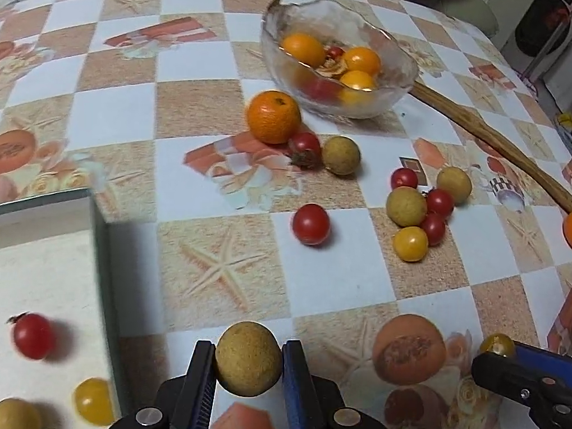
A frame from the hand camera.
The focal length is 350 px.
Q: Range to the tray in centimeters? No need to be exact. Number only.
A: 17
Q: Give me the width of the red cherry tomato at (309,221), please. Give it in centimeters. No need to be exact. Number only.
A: 2
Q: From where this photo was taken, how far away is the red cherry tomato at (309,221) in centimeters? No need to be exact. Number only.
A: 18
